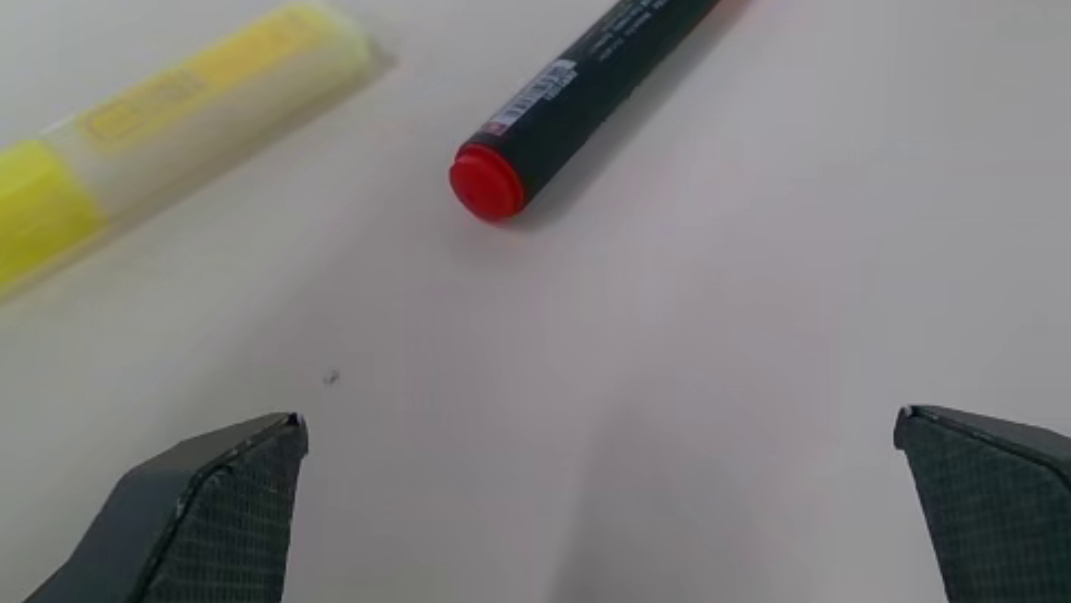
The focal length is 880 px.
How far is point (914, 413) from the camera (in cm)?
10.1
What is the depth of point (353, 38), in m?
0.219
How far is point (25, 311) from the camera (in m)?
0.181
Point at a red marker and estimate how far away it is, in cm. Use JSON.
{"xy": [604, 60], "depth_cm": 20.4}
